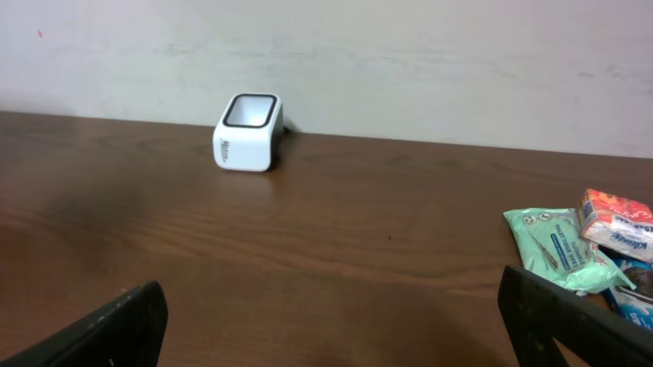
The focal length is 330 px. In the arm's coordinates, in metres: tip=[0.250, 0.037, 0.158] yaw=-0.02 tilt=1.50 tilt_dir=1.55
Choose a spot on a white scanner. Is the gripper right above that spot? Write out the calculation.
White scanner: at (247, 132)
Spot straight below the gripper: below the image
Error right in the image ~ -0.110 m
Error up in the image ~ 0.384 m
Image right, in the arm's axes = (cos(yaw), sin(yaw)) = (cos(-0.02), sin(-0.02)) = (1.000, -0.020)
Image up, in the arm's axes = (-sin(yaw), cos(yaw)) = (0.020, 1.000)
Move = error right * image right + error up * image up = -0.110 * (1.000, -0.020) + 0.384 * (0.020, 1.000) = (-0.102, 0.386) m
Target = tip + move = (0.250, 0.037) + (-0.102, 0.386) = (0.148, 0.423) m
Distance to move = sqrt((-0.102)**2 + 0.386**2) = 0.399 m
Lined up (within 0.02 m)? 0.399 >= 0.02, so no
